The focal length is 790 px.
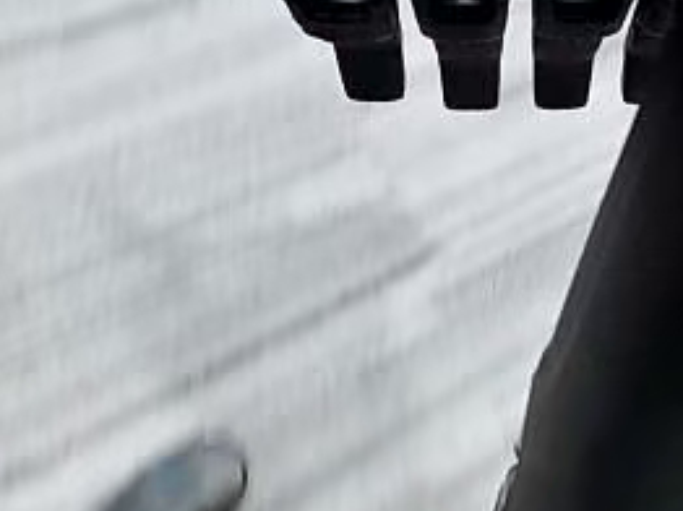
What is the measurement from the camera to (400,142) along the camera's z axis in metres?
0.702

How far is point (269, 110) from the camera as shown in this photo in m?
0.692

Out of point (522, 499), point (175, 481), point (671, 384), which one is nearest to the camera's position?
point (671, 384)

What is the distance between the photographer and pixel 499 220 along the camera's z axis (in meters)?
0.698

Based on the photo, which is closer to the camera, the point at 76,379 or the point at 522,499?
the point at 522,499

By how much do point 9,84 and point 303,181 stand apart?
0.230 m

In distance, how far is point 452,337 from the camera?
0.667 metres

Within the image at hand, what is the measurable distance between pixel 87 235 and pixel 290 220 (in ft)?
0.483

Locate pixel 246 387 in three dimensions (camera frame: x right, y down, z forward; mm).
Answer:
(-67, 100, 639)

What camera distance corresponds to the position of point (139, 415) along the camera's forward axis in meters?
0.625

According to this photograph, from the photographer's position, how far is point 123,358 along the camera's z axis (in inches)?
24.90

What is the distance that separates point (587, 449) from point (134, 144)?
639 millimetres

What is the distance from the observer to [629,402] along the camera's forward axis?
0.059 m

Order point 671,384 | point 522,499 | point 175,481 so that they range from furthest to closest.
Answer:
point 175,481, point 522,499, point 671,384

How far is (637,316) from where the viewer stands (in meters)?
0.057

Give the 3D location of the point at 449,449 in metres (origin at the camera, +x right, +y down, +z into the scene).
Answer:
(0.089, 0.158, 0.646)

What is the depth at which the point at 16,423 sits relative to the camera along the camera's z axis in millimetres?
616

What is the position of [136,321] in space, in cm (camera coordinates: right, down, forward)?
(-14.6, 4.8, 63.9)

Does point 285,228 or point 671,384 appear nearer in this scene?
point 671,384

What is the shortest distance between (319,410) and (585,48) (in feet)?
1.773

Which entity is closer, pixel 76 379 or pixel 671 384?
pixel 671 384

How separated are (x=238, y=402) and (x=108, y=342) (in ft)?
0.337

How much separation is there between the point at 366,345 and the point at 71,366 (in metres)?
0.210
